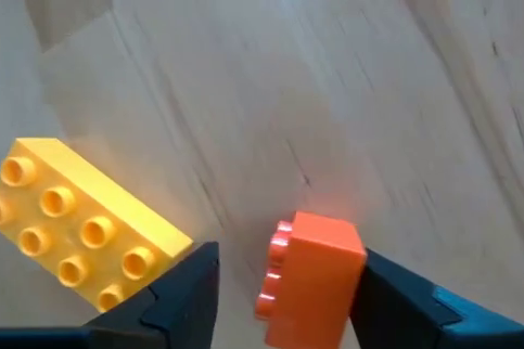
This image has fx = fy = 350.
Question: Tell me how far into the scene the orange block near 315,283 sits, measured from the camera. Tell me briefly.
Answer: Maybe 9.3 cm.

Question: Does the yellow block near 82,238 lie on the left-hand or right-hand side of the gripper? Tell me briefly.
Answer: I'm going with left.

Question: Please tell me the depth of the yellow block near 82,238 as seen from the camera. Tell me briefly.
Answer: 10.7 cm.

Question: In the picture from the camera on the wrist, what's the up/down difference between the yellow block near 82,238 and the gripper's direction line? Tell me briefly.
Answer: Looks like 0.6 cm up.

